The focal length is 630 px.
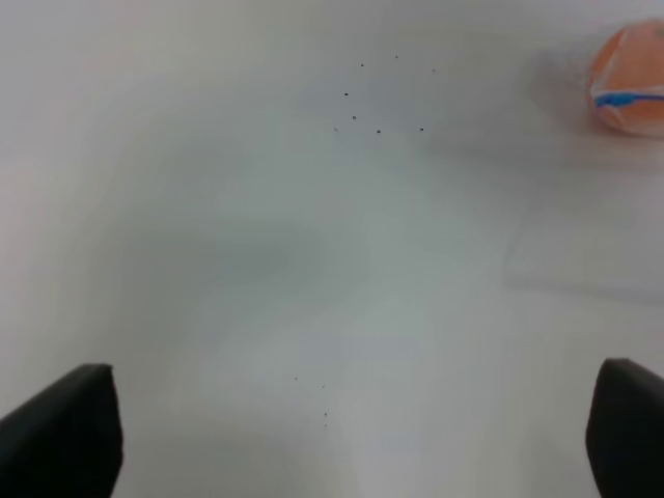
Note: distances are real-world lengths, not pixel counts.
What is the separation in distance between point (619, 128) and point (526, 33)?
0.124m

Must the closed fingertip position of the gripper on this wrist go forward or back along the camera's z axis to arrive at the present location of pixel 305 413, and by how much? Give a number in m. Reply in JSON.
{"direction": "forward", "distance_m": 0.262}

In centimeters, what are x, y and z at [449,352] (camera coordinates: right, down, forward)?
(7.3, 6.5, 41.0)

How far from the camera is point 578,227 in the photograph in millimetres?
463

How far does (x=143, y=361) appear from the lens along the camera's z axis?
1.332ft

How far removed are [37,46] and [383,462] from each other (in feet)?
1.498

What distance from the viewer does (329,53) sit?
540 mm

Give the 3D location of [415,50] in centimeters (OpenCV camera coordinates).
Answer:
(6.6, -17.3, 54.1)

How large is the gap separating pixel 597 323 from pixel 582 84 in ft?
0.699

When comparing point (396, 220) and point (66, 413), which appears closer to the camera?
point (66, 413)

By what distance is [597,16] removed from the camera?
1.841ft

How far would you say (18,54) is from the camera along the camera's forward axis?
0.551 metres

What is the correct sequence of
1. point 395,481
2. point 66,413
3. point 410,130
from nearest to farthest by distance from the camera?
point 66,413 → point 395,481 → point 410,130

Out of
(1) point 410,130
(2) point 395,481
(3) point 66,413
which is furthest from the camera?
(1) point 410,130

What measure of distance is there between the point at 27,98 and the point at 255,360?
30.9 cm

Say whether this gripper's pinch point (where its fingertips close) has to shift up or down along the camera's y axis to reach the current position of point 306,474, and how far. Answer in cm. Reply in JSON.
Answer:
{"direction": "down", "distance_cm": 9.7}

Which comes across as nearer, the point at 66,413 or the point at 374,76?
the point at 66,413

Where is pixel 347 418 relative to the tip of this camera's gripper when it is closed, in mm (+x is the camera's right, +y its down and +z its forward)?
(2, 71, 260)

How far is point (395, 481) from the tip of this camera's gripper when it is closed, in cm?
25.8

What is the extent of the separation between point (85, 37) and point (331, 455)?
41.9 centimetres

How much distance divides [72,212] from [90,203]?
14 mm

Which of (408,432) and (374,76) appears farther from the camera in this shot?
(374,76)

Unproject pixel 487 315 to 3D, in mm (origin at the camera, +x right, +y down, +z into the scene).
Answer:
(101, 42, 426)

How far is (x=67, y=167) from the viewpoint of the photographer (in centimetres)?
49.3

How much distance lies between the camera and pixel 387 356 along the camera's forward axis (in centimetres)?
40.9

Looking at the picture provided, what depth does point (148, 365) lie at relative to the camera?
40.4cm

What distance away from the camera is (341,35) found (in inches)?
21.66
